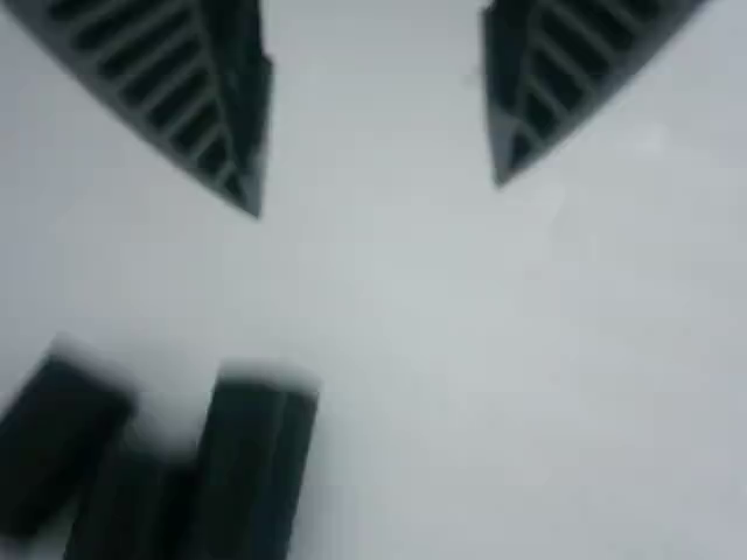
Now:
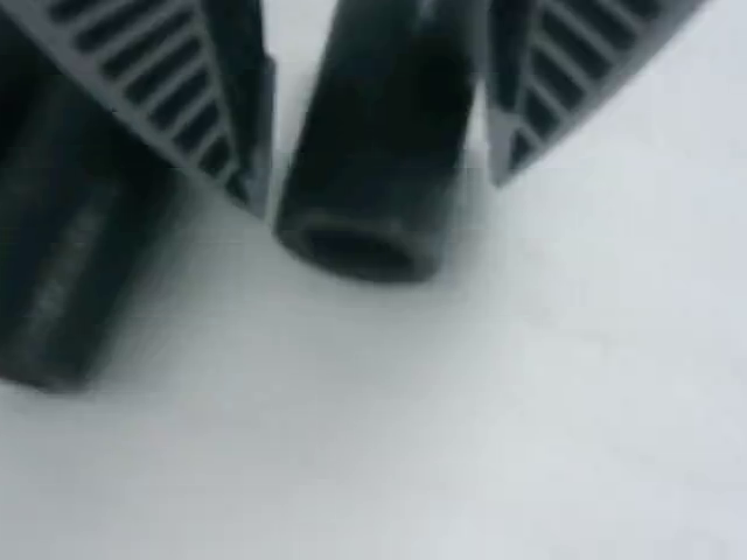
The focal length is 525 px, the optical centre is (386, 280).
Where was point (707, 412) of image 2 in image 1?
[699, 252]
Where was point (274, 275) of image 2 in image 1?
[382, 156]
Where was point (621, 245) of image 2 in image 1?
[629, 125]
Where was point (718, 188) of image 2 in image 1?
[695, 81]
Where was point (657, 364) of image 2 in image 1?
[660, 215]
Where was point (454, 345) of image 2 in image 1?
[511, 205]
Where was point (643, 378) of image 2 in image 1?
[650, 227]
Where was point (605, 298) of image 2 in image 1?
[619, 165]
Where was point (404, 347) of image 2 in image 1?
[474, 207]
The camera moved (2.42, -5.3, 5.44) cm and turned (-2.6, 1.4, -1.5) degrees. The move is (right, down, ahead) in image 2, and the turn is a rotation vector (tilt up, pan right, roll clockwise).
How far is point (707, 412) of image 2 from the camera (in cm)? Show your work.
Match in image 1: (699, 252)
Lens distortion: small
Corrected for the turn = (699, 252) rotated by (2.6, -1.4, 1.5) degrees = (684, 237)
Shift in y = 237 - 412 = -175 px
Pixels from centre = 237 - 280 = -43 px
Depth = (focal length * move down - pixels from centre * move ahead) / shift = (525 * (-5.3) - (-43) * 5.44) / (-175) = (-2782.5 - (-233.92)) / (-175) = -2548.58 / (-175) = 14.6 cm
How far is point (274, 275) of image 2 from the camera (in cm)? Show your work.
Match in image 1: (382, 156)
Lens distortion: small
Corrected for the turn = (382, 156) rotated by (2.6, -1.4, 1.5) degrees = (373, 130)
Shift in y = 130 - 275 = -145 px
Pixels from centre = 130 - 280 = -150 px
Depth = (focal length * move down - pixels from centre * move ahead) / shift = (525 * (-5.3) - (-150) * 5.44) / (-145) = (-2782.5 - (-816)) / (-145) = -1966.5 / (-145) = 13.6 cm
